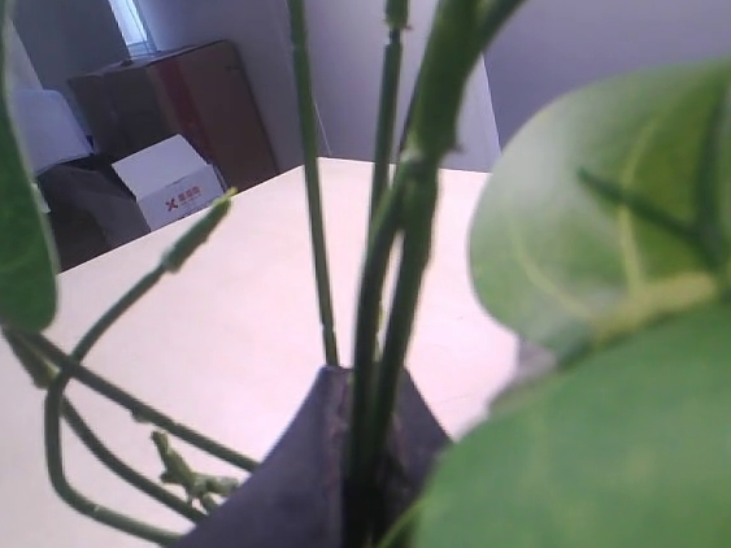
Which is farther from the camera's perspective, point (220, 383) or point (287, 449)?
point (220, 383)

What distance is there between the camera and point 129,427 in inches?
15.42

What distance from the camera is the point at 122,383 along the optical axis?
440mm

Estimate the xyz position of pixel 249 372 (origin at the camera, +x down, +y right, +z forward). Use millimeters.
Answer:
(62, -73, 411)

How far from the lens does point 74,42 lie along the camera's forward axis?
1.986m

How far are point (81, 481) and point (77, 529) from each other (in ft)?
0.124

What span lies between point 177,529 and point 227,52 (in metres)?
1.750

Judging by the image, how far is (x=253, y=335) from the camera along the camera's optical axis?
1.484ft

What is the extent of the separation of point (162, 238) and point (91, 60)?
1.612 metres

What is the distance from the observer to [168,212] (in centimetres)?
163.0

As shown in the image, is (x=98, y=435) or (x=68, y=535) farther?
(x=98, y=435)

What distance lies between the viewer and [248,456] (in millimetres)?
337

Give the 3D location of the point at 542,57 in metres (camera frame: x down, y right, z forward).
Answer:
(-0.306, 0.250, 0.896)

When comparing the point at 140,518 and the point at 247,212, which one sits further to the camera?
the point at 247,212

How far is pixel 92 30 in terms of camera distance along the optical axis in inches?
79.22

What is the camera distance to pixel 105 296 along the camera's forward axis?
1.944ft

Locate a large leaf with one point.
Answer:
(627, 349)

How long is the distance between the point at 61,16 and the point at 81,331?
1785 mm
